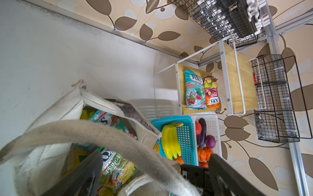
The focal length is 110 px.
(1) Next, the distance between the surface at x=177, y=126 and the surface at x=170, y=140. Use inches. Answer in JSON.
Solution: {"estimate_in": 3.8}
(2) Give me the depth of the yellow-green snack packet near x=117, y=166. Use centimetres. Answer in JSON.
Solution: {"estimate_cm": 27.6}
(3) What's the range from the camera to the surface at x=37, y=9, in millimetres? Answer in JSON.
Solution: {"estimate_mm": 338}
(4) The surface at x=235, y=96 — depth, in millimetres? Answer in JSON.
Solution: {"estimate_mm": 306}
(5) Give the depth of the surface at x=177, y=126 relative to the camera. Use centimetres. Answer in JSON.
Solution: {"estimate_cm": 48.1}
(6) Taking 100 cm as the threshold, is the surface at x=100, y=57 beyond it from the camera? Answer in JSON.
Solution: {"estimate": false}
